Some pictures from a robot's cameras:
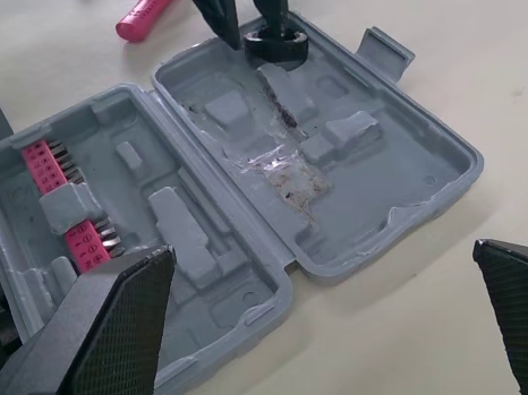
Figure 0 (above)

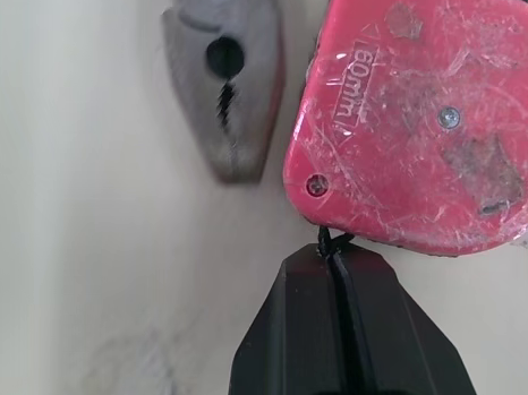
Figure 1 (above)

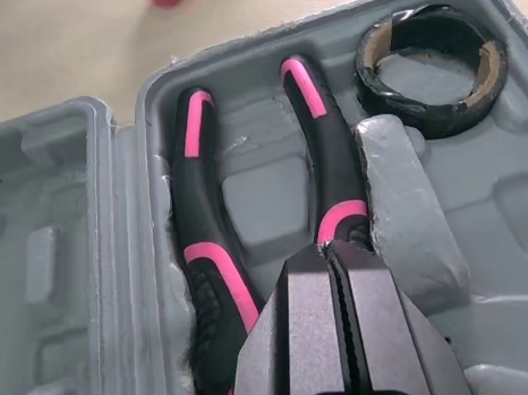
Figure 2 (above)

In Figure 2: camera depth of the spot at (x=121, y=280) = 121 mm
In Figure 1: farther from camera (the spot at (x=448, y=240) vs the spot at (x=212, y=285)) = the spot at (x=212, y=285)
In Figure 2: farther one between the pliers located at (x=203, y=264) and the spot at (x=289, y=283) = the pliers located at (x=203, y=264)
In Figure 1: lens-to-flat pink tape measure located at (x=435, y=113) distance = 86 mm
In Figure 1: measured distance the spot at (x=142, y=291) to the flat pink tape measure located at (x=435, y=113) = 80 mm
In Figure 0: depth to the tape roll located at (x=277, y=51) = 310 mm
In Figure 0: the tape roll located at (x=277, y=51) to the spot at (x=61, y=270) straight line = 196 mm
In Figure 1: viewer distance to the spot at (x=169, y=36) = 104 mm
